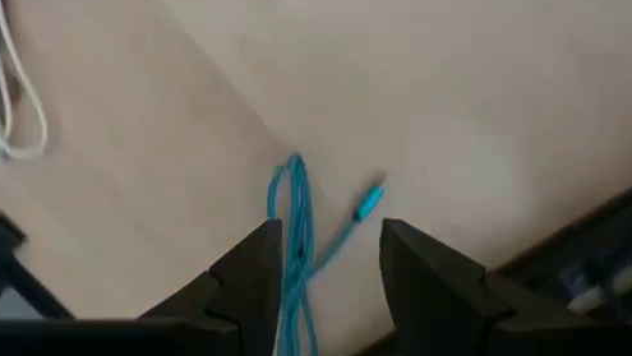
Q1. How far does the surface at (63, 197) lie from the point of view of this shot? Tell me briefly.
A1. Somewhere near 246 millimeters.

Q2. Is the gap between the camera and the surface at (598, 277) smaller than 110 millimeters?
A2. No.

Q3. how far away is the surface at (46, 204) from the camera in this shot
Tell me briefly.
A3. 248 millimeters or so.

